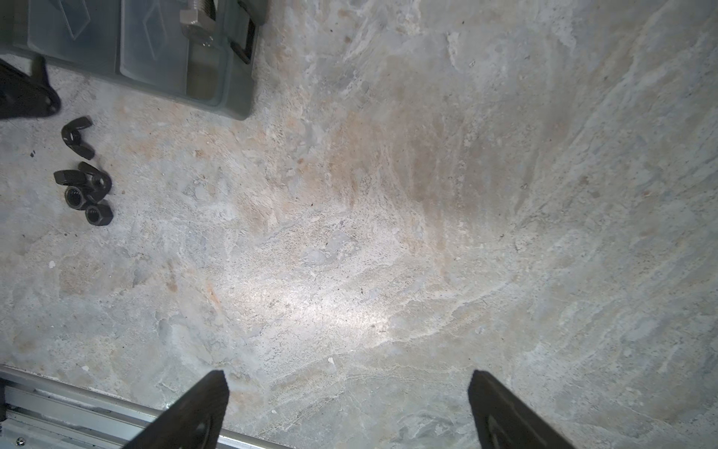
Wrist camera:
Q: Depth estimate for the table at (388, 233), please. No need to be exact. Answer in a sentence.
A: Relative to the camera, the table at (388, 233) sits at a depth of 215 mm.
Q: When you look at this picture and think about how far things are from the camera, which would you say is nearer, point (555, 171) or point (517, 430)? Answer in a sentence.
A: From the camera's viewpoint, the closer of point (555, 171) and point (517, 430) is point (517, 430).
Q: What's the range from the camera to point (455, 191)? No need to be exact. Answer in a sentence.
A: The camera is separated from point (455, 191) by 203 mm.
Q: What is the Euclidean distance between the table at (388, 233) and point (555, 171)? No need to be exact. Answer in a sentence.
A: The distance from the table at (388, 233) to point (555, 171) is 134 mm.
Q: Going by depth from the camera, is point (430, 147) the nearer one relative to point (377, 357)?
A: yes
